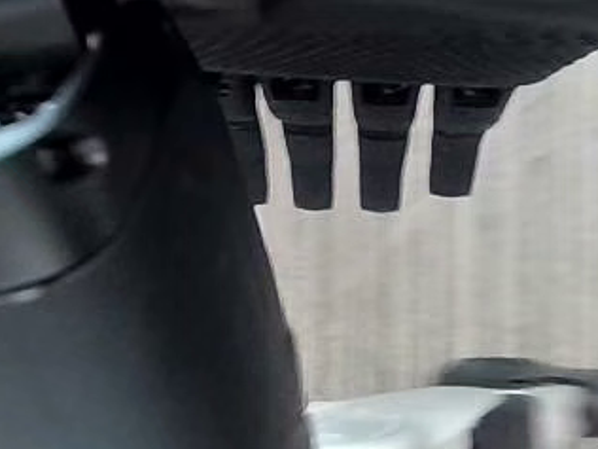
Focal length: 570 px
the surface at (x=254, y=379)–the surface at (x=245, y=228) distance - 1.8 centimeters
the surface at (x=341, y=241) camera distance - 65.8 centimeters
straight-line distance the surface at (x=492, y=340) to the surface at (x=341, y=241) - 20.0 centimeters
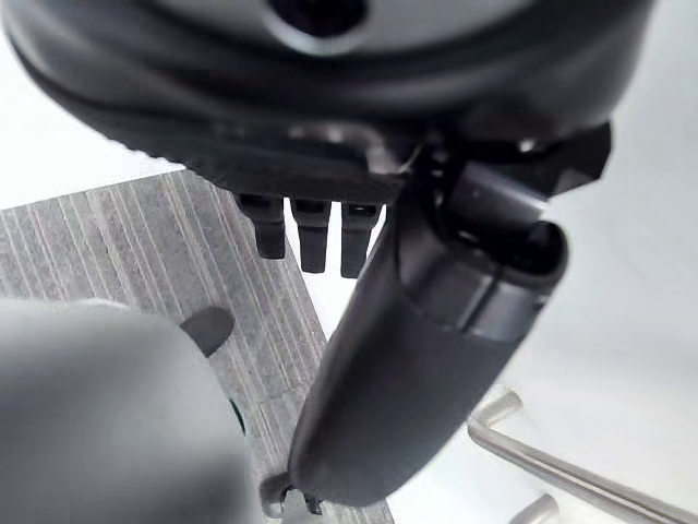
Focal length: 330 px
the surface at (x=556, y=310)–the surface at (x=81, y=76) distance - 13.2 centimeters
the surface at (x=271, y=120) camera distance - 4.7 centimeters
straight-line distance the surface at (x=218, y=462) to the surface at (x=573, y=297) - 13.0 centimeters
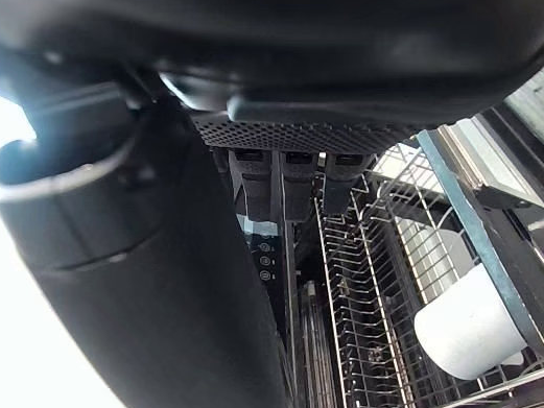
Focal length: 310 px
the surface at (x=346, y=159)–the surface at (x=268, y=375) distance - 8.0 centimeters
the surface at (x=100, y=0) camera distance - 4.1 centimeters
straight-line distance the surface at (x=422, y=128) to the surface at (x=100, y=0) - 5.8 centimeters
